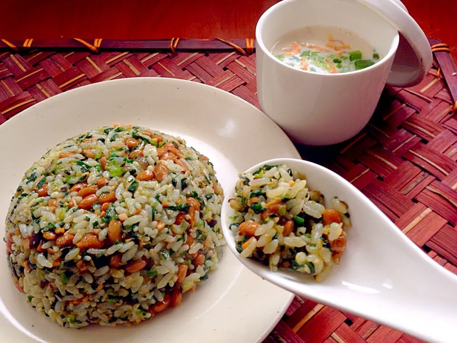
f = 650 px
how far away is the soy milk soup at pixel (325, 50) from the camera in this shot
Report lengths in centimeters. 35.5cm
How much does the soy milk soup at pixel (325, 50) measure along its longest side? Report lengths in centimeters. 6.0cm
